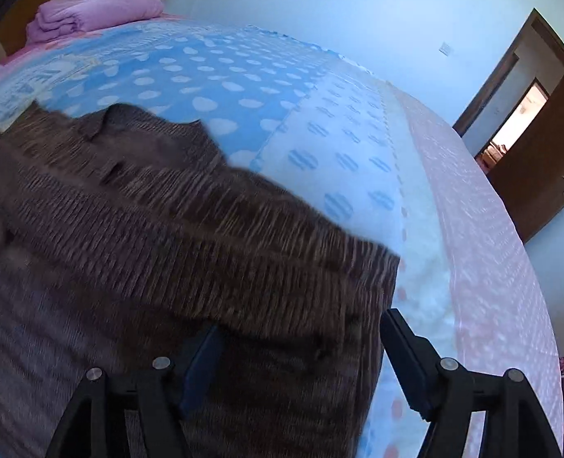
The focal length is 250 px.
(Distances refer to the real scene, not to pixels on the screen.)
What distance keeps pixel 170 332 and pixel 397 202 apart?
249 mm

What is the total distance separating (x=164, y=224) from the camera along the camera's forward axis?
13.5 cm

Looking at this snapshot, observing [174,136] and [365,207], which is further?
[365,207]

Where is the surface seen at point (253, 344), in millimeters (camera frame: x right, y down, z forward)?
(-15, 55, 113)

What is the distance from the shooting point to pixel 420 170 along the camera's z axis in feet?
1.138

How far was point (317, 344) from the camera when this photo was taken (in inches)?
4.73

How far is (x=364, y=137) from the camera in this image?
13.21 inches

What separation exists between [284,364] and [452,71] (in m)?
2.207

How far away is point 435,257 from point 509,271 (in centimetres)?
20.9

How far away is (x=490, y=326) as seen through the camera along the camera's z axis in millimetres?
185

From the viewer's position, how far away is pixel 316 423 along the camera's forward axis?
0.095 metres

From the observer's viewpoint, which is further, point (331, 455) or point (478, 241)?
point (478, 241)

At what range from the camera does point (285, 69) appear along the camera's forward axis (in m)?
0.451

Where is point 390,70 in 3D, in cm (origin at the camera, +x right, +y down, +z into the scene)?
(79.2, -123.4, 152.7)

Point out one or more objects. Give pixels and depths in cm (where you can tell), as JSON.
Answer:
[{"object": "brown door", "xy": [556, 146]}, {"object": "bed", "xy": [486, 242], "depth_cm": 29.5}, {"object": "sweater", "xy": [157, 242], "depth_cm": 12.7}]

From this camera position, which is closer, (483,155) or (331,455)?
(331,455)

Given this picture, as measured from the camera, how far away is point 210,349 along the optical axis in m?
0.086

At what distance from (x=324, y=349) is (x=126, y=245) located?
12.0 cm
